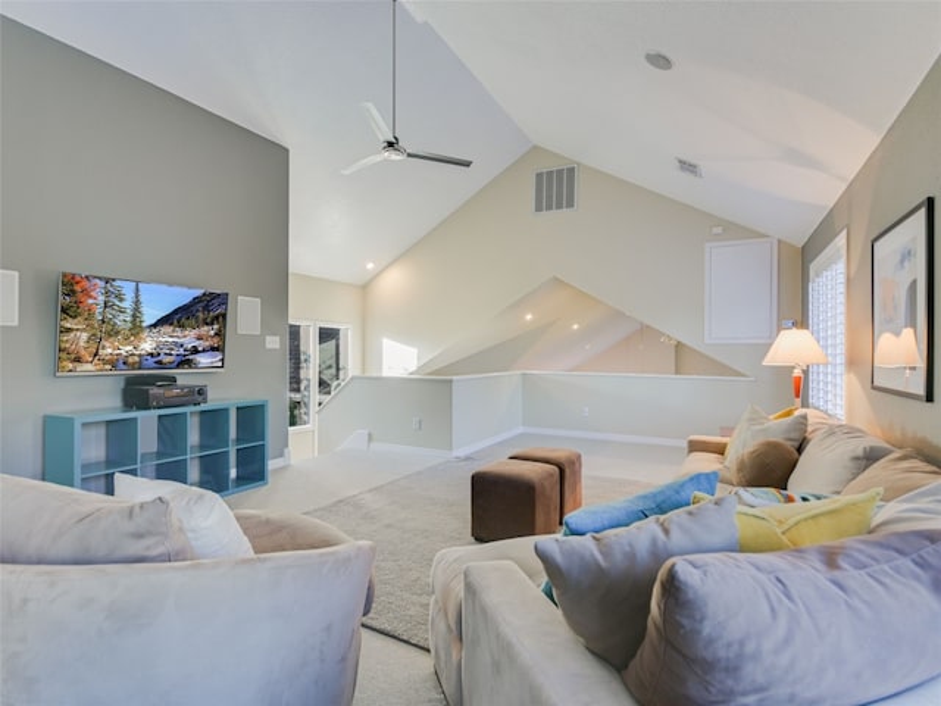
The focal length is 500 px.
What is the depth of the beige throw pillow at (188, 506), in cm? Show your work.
Edges: (127, 474), (240, 558)
Actual span ≈ 36.1 cm
Span in pixels = √((240 - 127)² + (558 - 474)²) = 141 px
Distance = focal length · actual span / span in pixels = 500 · 36.1 / 141 = 128.0 cm
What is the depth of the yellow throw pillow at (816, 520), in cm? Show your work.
Edges: (737, 528), (875, 511)
Actual span ≈ 29.1 cm
Span in pixels = √((875 - 737)² + (528 - 511)²) = 139 px
Distance = focal length · actual span / span in pixels = 500 · 29.1 / 139 = 104.7 cm
